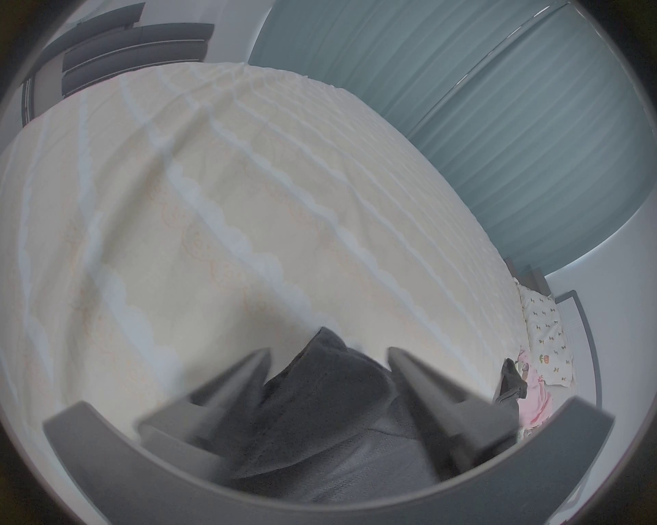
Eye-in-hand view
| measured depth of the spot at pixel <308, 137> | 8.8 in |
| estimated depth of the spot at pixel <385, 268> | 6.8 in |
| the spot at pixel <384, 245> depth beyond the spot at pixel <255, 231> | 2.7 in |
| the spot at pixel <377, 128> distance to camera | 20.6 in |
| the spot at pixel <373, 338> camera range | 5.1 in |
